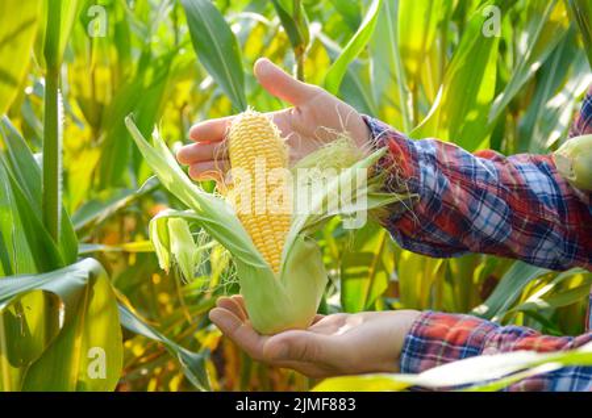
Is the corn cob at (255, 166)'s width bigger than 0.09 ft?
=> Yes
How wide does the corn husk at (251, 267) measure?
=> 0.7 ft
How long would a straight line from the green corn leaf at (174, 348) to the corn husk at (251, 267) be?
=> 0.8 ft
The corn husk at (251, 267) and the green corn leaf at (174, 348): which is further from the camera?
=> The green corn leaf
